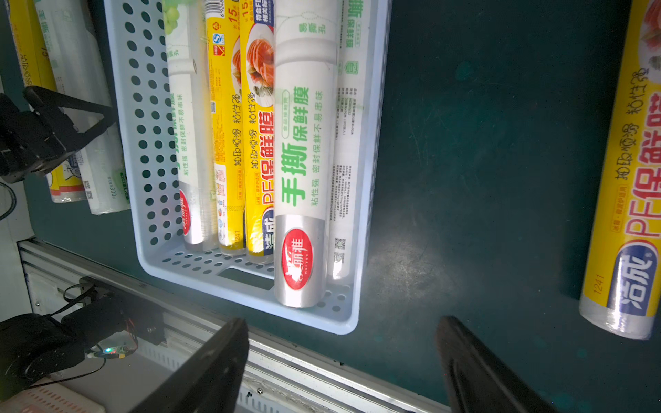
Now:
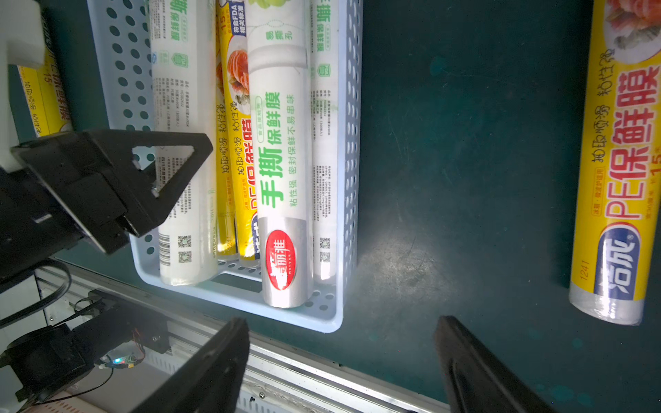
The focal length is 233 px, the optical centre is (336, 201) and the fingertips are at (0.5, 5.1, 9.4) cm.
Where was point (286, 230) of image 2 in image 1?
[304, 229]
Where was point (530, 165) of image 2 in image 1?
[550, 177]
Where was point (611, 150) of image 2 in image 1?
[637, 169]
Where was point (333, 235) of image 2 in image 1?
[349, 236]
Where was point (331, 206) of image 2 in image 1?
[348, 206]
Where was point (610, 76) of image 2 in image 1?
[642, 95]
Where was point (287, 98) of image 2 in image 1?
[316, 94]
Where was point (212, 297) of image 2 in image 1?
[218, 292]
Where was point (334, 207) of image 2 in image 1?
[352, 207]
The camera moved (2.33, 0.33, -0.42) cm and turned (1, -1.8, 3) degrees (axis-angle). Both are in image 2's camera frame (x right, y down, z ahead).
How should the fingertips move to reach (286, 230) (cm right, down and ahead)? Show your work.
Same point in image 1: (304, 229)
Lens distortion: small
With the camera's turn undone = (304, 229) rotated by (-1, 1.8, -3) degrees = (313, 234)
Shift in x = 313 - 286 = 27 px
Pixels from centre = 313 - 336 = -23 px
Depth = (focal length * move right - pixels from centre * move ahead) / shift = (233 * 2.33 - (-23) * (-0.42)) / 27 = (542.89 - 9.66) / 27 = 533.23 / 27 = 19.7 cm
Right of the camera ≈ -4.2 cm
Down from the camera ≈ 2.2 cm
From the fingertips = (right, down, depth) - fingertips = (-4.2, 2.2, 19.7) - (0.5, 5.1, 9.4) = (-4.7, -2.9, 10.3) cm
Between the fingers? no
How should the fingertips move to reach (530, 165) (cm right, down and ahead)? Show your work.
Same point in image 1: (550, 177)
Lens distortion: small
With the camera's turn undone = (550, 177) rotated by (-1, 1.8, -3) degrees = (562, 169)
Shift in x = 562 - 530 = 32 px
Pixels from centre = 562 - 336 = 226 px
Depth = (focal length * move right - pixels from centre * move ahead) / shift = (233 * 2.33 - 226 * (-0.42)) / 32 = (542.89 - (-94.92)) / 32 = 637.81 / 32 = 19.9 cm
Right of the camera ≈ 16.6 cm
Down from the camera ≈ -2.9 cm
From the fingertips = (right, down, depth) - fingertips = (16.6, -2.9, 19.9) - (0.5, 5.1, 9.4) = (16.1, -8.0, 10.5) cm
Between the fingers? no
